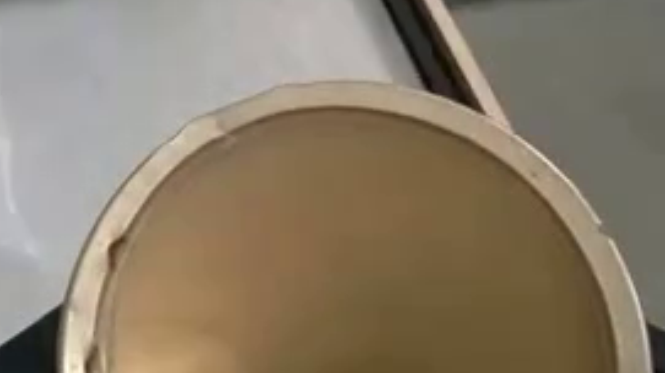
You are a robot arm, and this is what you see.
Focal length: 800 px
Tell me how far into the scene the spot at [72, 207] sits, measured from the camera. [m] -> 0.448m
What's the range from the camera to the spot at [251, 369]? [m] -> 0.083m
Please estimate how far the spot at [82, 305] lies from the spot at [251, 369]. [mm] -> 19mm
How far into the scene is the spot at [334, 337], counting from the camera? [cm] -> 8.5cm
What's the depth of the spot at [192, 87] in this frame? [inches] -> 19.9in
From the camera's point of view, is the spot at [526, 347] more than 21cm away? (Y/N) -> N
